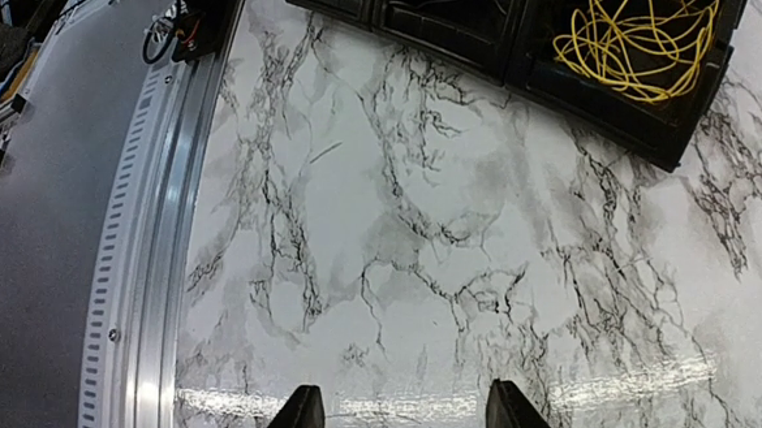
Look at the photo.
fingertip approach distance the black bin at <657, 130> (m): 0.15
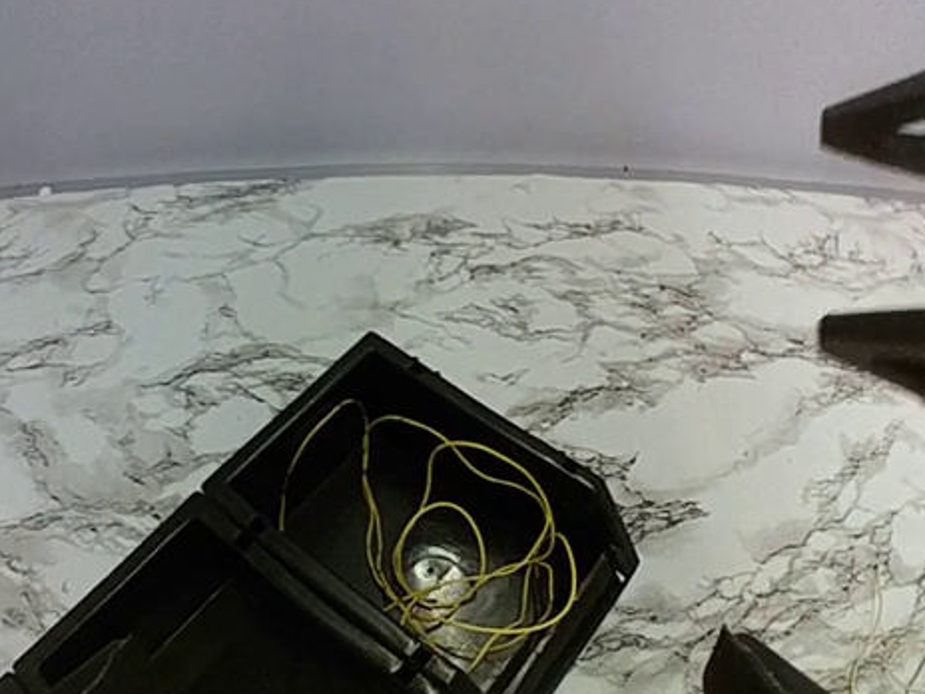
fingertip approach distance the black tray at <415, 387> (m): 0.23
